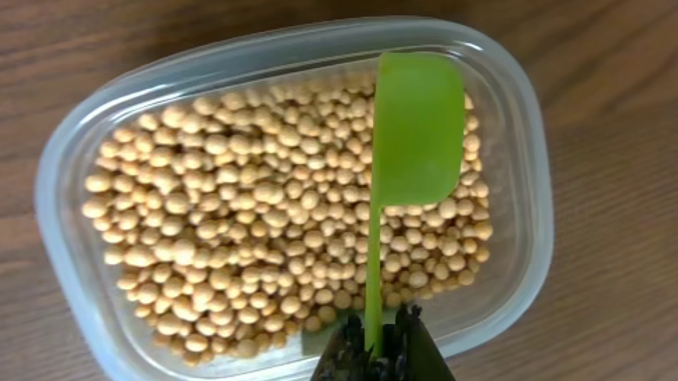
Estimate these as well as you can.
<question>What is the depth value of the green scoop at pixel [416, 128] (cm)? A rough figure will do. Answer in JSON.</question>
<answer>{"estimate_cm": 12}</answer>
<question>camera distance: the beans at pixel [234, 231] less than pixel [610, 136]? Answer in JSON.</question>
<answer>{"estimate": true}</answer>
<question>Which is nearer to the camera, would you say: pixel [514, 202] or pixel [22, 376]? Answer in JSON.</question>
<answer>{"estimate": "pixel [514, 202]"}</answer>
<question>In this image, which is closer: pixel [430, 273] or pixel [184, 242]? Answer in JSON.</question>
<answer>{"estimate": "pixel [184, 242]"}</answer>
